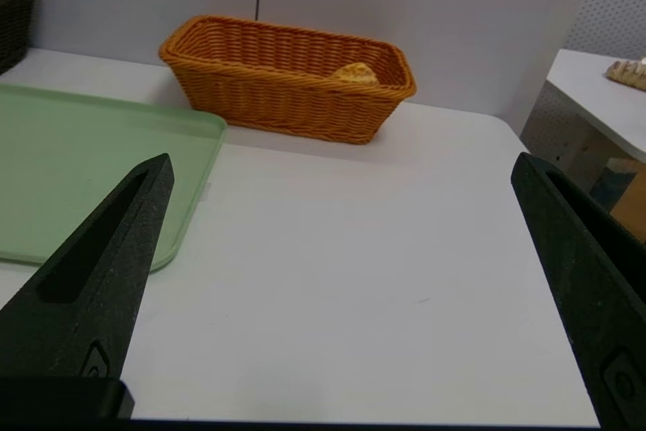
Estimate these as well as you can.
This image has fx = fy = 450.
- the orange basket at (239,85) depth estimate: 49.2 centimetres
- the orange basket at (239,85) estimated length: 26.1 centimetres
